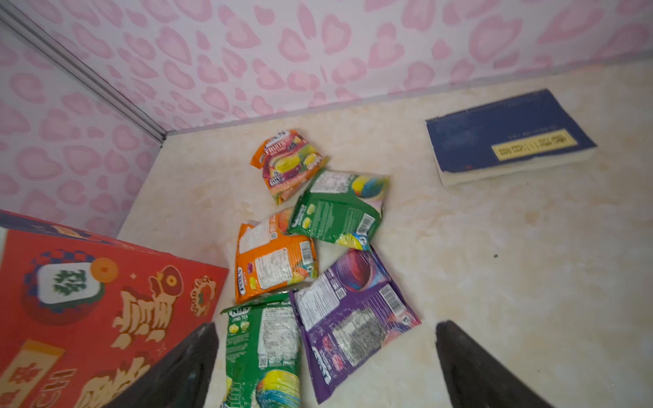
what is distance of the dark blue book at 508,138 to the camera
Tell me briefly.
It's about 13.7 inches away.
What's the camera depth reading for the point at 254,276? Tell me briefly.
14.8 inches.
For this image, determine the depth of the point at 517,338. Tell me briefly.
The point at 517,338 sits about 10.4 inches away.
